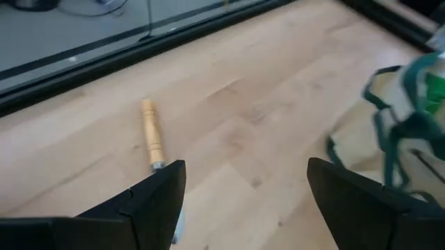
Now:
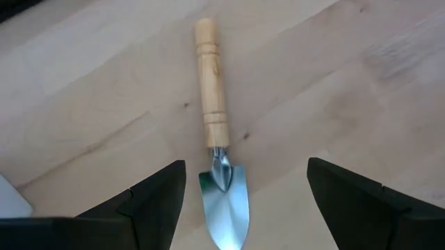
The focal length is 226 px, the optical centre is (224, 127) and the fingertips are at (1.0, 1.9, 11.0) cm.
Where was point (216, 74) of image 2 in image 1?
[154, 124]
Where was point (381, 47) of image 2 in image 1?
[248, 108]
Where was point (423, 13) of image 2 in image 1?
[265, 92]
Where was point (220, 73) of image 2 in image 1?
[156, 124]
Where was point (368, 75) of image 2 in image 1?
[244, 121]
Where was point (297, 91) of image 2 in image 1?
[205, 132]
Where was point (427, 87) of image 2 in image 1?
[278, 124]
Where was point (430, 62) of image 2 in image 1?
[276, 112]
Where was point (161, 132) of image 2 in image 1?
[119, 164]
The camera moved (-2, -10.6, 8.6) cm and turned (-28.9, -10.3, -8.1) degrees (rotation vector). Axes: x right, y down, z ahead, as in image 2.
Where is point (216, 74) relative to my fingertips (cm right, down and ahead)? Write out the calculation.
Same point in image 1: (154, 124)
Lens distortion: small
Without the rotation = (154, 124) rotated by (28.9, 10.3, 8.1) degrees = (200, -8)
Shift in y = -8 - 74 = -82 px
Pixels from centre = -8 - 127 = -135 px
Depth = (focal length * move down - pixels from centre * move ahead) / shift = (226 * (-10.6) - (-135) * 8.6) / (-82) = (-2395.6 - (-1161)) / (-82) = -1234.6 / (-82) = 15.1 cm
Right of the camera = (x - centre x) * depth / focal length = (216 - 224) * 15.1 / 226 = -0.5 cm
Down from the camera = (y - centre y) * depth / focal length = (74 - 127) * 15.1 / 226 = -3.5 cm
Offset = (right, down, depth) - fingertips = (-0.5, -3.5, 15.1) - (1.0, 1.9, 11.0) = (-1.5, -5.4, 4.1) cm
Would closing now pinch that exact spot? no
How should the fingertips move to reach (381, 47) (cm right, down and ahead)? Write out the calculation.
Same point in image 1: (248, 108)
Lens distortion: small
Without the rotation = (248, 108) rotated by (28.9, 10.3, 8.1) degrees = (313, -19)
Shift in x = 313 - 381 = -68 px
Pixels from centre = 313 - 224 = 89 px
Depth = (focal length * move right - pixels from centre * move ahead) / shift = (226 * (-2) - 89 * 8.6) / (-68) = (-452 - 765.4) / (-68) = -1217.4 / (-68) = 17.9 cm
Right of the camera ~ 12.6 cm
Down from the camera ~ -6.4 cm
Offset = (right, down, depth) - fingertips = (12.6, -6.4, 17.9) - (1.0, 1.9, 11.0) = (11.6, -8.3, 6.9) cm
Would closing now pinch that exact spot? no
